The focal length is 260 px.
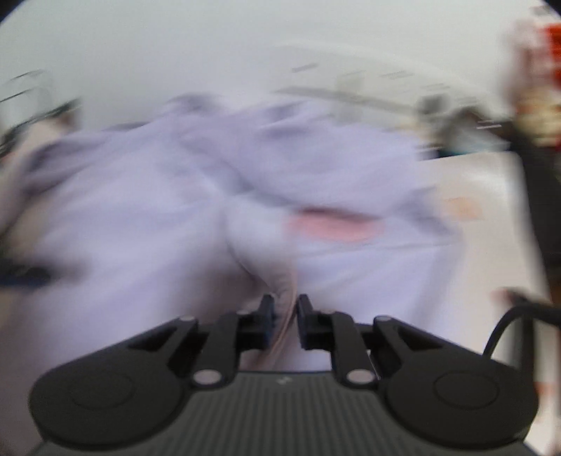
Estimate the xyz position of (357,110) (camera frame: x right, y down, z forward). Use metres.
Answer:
(0.140, -0.249, 0.435)

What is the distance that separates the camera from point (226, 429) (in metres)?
0.04

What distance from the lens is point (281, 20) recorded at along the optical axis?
31.7 centimetres

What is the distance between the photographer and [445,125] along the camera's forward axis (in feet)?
1.25

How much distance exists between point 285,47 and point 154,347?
46.8 cm

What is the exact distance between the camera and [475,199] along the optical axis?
30.8 centimetres

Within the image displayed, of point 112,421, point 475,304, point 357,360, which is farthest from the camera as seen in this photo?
point 475,304

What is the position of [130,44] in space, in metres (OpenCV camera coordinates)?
(-0.303, -0.391, 0.333)

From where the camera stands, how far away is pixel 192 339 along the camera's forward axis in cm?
7.7

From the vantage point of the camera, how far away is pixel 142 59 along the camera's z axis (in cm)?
36.2

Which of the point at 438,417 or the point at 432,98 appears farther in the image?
the point at 432,98

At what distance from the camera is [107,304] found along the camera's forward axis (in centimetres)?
15.3

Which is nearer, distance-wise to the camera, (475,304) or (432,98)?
(475,304)

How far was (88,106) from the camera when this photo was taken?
42.2cm

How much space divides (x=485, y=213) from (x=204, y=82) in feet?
1.74

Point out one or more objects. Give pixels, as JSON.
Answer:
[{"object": "pink label", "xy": [333, 226]}]

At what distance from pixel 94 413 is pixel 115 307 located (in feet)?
0.47

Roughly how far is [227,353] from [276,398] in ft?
0.07
